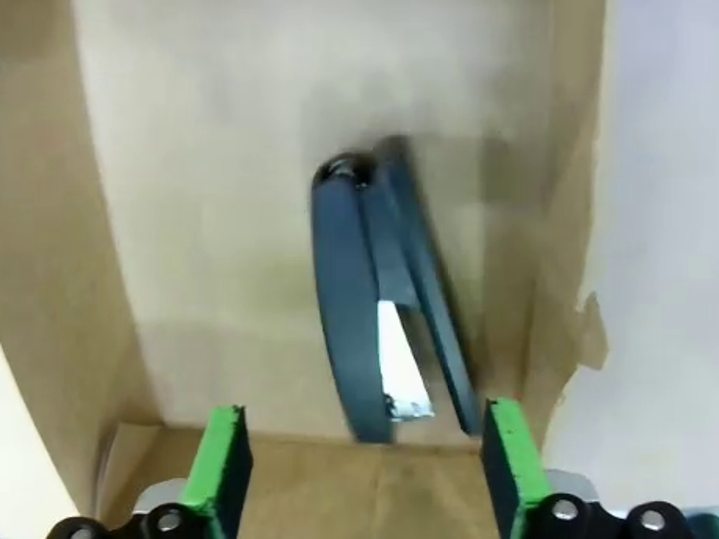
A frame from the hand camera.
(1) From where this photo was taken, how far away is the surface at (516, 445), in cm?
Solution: 11.6 centimeters
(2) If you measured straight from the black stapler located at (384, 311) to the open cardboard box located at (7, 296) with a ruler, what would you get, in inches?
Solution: 5.4 inches
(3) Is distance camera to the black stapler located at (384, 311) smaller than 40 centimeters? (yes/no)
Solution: yes
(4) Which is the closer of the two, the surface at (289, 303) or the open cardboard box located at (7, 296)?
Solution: the open cardboard box located at (7, 296)
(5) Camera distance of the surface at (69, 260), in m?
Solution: 0.209 meters
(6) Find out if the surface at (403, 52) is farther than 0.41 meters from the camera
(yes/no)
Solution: no
